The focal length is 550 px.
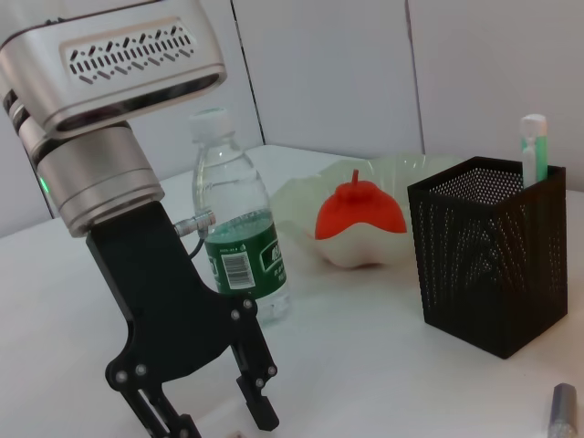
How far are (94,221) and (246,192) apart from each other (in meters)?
0.174

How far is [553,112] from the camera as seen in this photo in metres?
0.594

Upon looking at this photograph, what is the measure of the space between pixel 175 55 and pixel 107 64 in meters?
0.030

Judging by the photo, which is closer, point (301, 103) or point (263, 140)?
point (301, 103)

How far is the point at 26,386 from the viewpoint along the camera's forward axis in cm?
44.4

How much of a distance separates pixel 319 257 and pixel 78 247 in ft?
1.187

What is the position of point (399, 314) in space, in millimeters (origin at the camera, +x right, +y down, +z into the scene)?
(79, 74, 434)

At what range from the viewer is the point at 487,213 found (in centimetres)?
32.6

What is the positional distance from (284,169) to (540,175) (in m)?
0.555

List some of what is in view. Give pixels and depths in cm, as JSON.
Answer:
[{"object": "bottle", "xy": [234, 234], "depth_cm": 42.6}]

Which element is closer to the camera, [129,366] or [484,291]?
[129,366]

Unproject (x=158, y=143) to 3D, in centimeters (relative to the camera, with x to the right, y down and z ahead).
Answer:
(-24.4, -13.4, 96.6)

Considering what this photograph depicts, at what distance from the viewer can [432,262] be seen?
38.3 centimetres

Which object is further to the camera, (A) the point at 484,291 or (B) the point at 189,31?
(A) the point at 484,291

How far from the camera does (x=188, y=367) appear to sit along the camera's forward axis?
0.891ft

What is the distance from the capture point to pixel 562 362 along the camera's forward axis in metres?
0.349

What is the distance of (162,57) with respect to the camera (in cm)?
24.1

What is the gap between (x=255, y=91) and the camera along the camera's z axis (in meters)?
1.038
